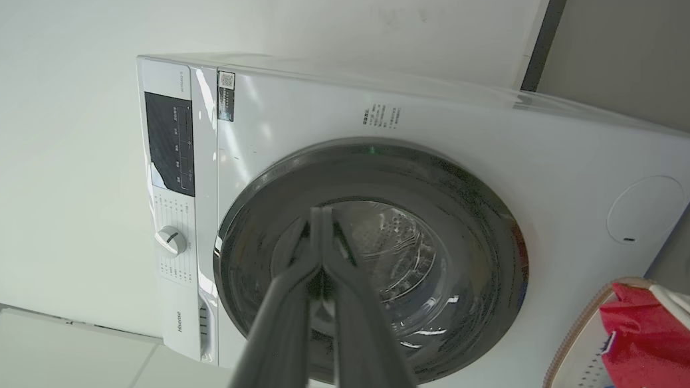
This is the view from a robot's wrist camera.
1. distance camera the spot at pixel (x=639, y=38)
Looks like 66.6 cm.
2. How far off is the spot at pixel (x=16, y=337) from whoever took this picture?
Maybe 133.7 cm.
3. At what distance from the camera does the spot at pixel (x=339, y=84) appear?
That's 43.0 cm.
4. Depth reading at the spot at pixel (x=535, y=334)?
About 59.9 cm from the camera.
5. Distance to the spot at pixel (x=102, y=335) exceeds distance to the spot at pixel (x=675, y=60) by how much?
The spot at pixel (x=102, y=335) is farther by 83.6 cm.
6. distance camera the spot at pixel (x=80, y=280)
About 136.3 cm from the camera.
